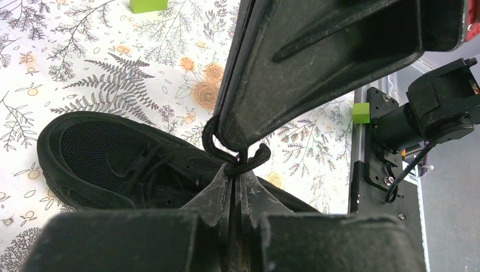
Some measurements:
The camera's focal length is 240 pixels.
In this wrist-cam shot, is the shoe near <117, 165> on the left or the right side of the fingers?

left

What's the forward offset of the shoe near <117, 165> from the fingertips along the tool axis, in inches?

0.7

